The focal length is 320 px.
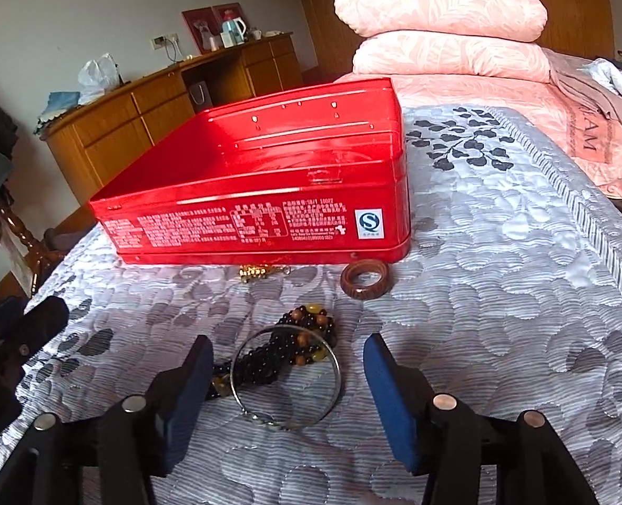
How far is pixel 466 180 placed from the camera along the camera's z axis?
244mm

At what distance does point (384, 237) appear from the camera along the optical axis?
7.10 inches

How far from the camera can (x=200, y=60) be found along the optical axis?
1670 millimetres

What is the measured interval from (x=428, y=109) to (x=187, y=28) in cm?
253.9

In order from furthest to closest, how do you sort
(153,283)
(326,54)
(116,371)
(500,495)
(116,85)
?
(326,54) > (116,85) > (153,283) > (116,371) > (500,495)

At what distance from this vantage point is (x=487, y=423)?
0.227ft

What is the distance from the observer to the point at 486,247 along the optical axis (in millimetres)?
180

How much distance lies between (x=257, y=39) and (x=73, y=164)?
5.506 feet

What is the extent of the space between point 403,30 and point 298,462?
103.3 cm

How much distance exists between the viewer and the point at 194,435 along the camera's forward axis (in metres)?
0.125

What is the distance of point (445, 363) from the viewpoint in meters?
0.132

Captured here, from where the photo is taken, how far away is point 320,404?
13.1cm

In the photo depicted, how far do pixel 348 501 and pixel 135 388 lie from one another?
0.421 ft

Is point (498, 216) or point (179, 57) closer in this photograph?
point (498, 216)

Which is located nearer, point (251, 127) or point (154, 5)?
point (251, 127)

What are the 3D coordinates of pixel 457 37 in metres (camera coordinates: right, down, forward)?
(0.430, -0.614, 0.704)

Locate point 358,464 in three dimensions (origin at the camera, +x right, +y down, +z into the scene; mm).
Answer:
(20, 82, 105)

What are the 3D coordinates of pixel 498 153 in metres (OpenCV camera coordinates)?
(0.187, -0.097, 0.270)

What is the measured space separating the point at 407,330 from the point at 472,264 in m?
0.061

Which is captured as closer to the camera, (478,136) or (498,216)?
(498,216)

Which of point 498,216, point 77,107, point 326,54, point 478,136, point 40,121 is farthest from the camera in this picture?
point 326,54

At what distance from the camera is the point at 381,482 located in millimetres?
97

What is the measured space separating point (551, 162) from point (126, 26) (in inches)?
97.86
